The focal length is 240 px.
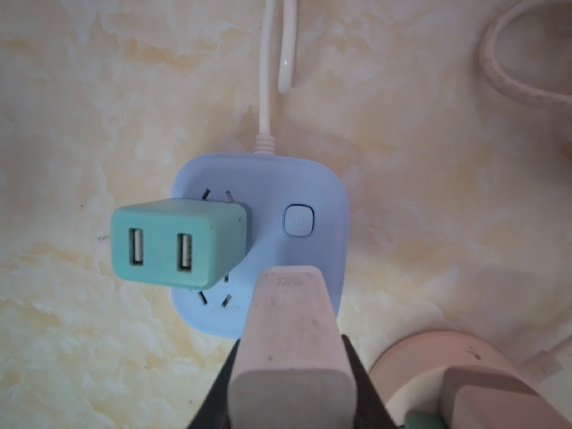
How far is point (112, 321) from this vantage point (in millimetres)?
180

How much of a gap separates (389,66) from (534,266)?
142 millimetres

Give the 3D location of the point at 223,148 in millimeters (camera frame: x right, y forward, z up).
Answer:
(-40, 155, 40)

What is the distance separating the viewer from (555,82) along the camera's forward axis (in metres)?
0.131

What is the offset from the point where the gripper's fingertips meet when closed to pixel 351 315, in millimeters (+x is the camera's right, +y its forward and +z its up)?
(42, 65, -12)

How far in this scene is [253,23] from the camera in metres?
0.144

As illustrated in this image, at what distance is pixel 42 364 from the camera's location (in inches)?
7.56

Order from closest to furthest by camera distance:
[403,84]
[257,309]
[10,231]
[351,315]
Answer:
[257,309] < [403,84] < [351,315] < [10,231]

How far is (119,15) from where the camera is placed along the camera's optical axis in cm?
15.2

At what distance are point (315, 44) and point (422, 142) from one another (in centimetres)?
8.3

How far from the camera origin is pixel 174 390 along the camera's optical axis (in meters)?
0.182

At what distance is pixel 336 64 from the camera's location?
14.2 centimetres

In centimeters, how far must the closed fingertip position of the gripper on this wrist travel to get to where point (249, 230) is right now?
5.4

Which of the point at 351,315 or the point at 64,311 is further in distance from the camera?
the point at 64,311

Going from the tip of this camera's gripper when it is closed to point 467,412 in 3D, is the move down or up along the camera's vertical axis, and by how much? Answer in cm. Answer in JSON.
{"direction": "down", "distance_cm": 3.3}

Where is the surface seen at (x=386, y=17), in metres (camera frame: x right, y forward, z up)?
(0.057, 0.136, 0.105)

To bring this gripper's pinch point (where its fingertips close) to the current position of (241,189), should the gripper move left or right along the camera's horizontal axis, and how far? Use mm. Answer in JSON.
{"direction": "left", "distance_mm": 25}

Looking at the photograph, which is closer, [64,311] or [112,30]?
[112,30]

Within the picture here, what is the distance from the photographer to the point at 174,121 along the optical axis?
157mm

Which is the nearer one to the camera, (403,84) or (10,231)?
(403,84)

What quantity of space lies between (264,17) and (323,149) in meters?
0.080

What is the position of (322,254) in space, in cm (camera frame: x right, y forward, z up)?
(1.9, 12.4, -1.9)

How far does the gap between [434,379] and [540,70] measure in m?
0.169

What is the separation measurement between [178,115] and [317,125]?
8.9 centimetres

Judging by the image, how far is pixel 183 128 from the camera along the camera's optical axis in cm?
15.6

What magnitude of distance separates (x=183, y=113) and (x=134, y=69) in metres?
0.041

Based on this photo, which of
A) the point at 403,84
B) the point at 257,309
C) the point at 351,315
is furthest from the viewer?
the point at 351,315
